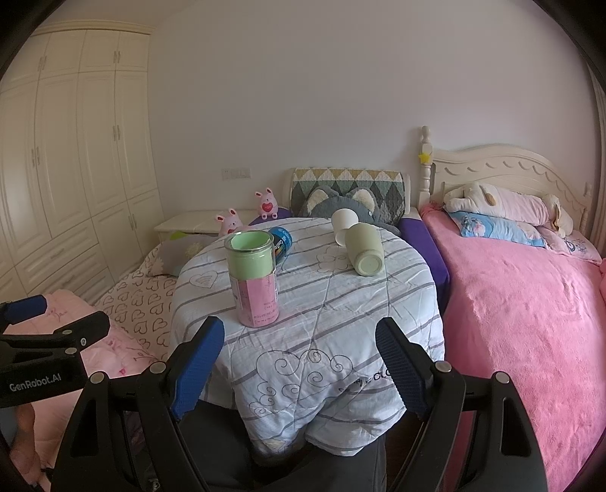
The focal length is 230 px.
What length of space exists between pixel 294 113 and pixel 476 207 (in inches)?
48.14

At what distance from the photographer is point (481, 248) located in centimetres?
79.4

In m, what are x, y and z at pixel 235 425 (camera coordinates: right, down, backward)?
(-0.129, 0.340, -0.377)

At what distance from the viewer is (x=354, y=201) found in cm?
114.5

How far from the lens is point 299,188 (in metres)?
1.322

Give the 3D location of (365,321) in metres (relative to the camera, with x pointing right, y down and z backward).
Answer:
(0.098, 0.091, -0.326)

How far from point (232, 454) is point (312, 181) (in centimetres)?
129.9

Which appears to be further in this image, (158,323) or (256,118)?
(256,118)

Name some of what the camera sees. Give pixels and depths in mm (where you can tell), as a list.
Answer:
- round table (341,302): 370 mm
- blue can (281,242): 493 mm
- white cup (344,224)
- pale green cup (365,254): 415 mm
- pink bed (530,322)
- tall pink-and-green canister (254,279): 300 mm

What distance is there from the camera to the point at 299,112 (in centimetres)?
128.7

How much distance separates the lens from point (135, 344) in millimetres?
622

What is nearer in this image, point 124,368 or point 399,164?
point 124,368

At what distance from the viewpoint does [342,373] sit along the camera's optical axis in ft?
0.902

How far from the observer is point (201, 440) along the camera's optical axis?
1.025 feet

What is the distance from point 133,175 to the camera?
5.261ft

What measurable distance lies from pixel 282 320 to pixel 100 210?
1.914m

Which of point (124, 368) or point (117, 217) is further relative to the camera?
point (117, 217)

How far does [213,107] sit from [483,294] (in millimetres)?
1954
